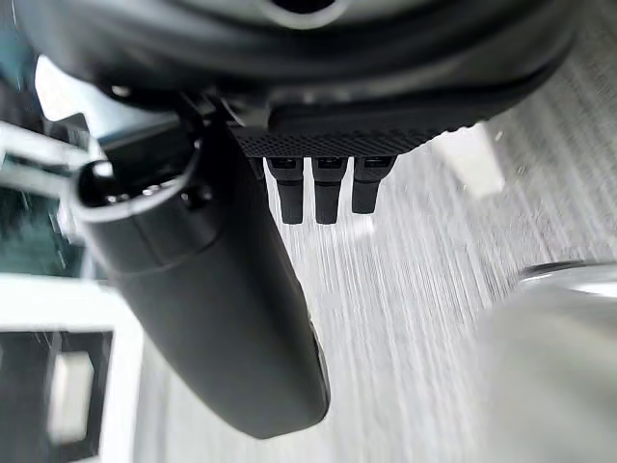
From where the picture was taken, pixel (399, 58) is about 4.3 cm away.
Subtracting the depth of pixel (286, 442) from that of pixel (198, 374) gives -73.1 cm.
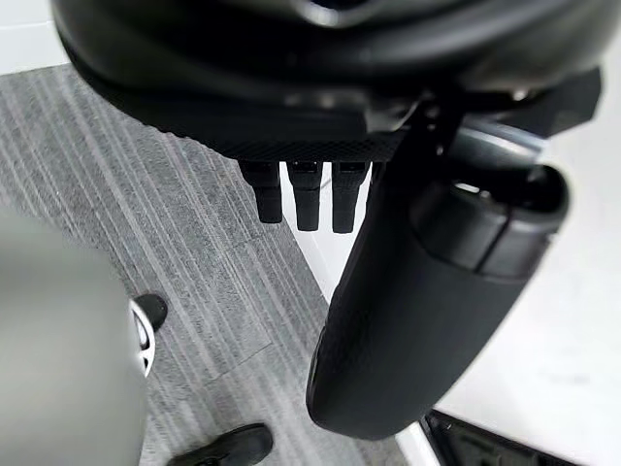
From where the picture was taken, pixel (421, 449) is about 58.2 cm away.
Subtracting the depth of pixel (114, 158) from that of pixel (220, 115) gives -48.0 cm.
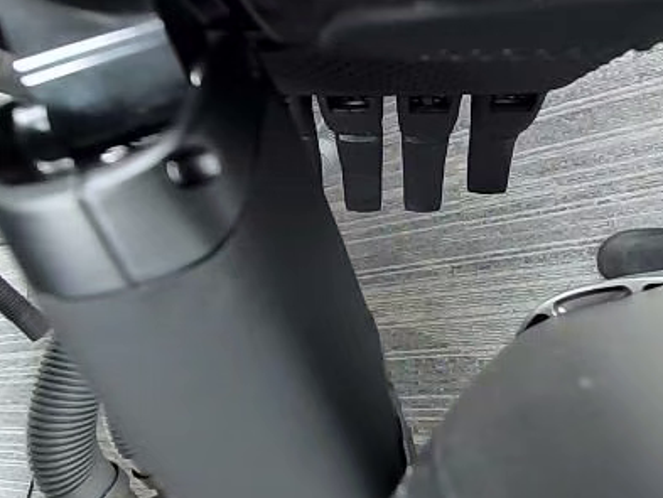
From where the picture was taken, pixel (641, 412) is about 9.9 cm away.
